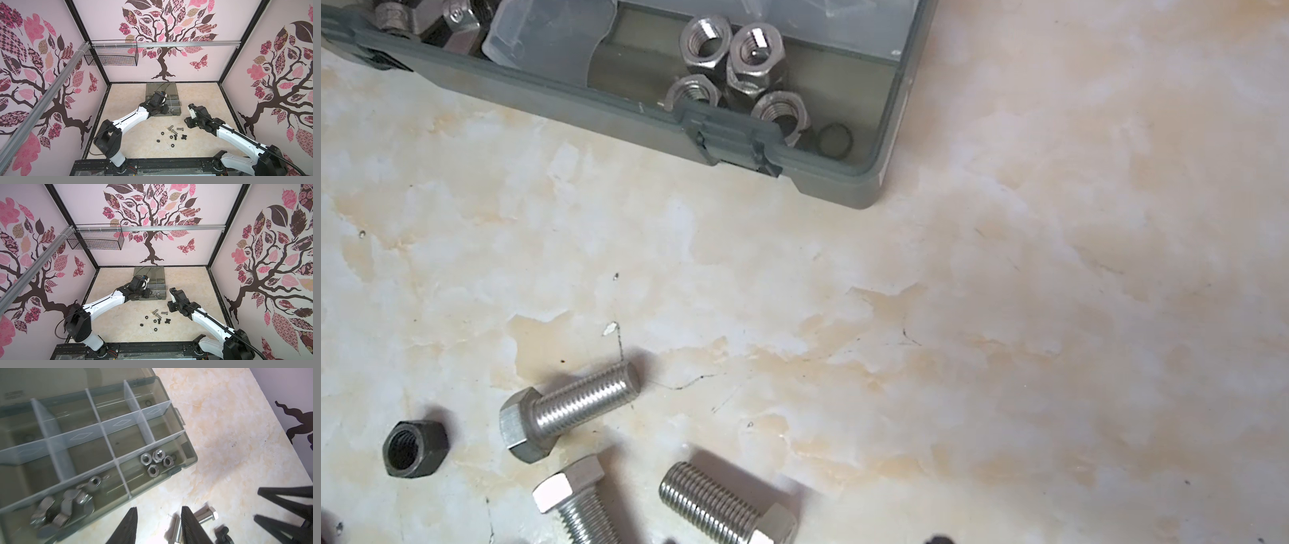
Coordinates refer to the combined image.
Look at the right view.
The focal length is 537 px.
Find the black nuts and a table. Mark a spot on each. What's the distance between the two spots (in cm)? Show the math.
Black nuts: at (414, 447), depth: about 23.1 cm
Table: at (1219, 390), depth: about 18.1 cm
Offset in the image plane: about 31.0 cm
Depth offset = 23.1 - 18.1 = 5.0 cm
Straight-line distance = sqrt(offset in the image plane^2 + depth offset^2) = sqrt(31.0^2 + 5.0^2) = 31.4 cm
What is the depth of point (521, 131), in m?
0.256
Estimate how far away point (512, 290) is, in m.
0.240
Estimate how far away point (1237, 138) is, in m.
0.195
